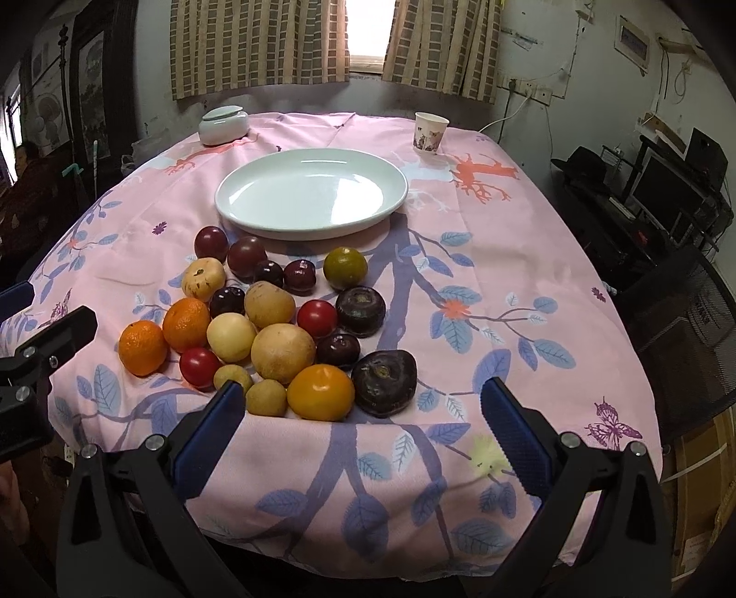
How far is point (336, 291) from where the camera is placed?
0.259 m

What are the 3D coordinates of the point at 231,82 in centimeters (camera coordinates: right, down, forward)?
(-63.9, -104.8, 93.9)

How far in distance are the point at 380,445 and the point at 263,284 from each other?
0.141m

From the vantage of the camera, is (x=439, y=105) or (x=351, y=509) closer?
(x=351, y=509)

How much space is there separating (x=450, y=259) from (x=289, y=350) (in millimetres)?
203

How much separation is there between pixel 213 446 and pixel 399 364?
0.133 metres

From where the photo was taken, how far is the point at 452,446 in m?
0.145

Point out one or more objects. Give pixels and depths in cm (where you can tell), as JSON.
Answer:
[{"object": "lidded white bowl", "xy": [224, 123], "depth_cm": 52.8}, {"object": "monitor", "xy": [666, 191]}, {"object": "dark wrinkled fruit", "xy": [384, 382], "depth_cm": 17.8}, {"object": "empty white plate", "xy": [312, 191], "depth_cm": 37.7}, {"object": "mesh chair", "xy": [690, 331]}, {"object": "yellow-orange fruit", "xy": [320, 391], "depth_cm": 16.2}]

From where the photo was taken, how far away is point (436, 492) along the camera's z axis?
13.0cm

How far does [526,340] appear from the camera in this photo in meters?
0.225

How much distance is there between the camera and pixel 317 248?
0.298 m

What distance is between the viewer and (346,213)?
340 mm

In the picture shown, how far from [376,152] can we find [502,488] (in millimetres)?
571

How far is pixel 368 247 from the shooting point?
0.999 feet

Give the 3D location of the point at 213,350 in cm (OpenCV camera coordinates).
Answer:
(-11.0, 3.6, 18.4)

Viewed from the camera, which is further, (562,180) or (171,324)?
(562,180)

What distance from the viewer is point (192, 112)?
1062 mm
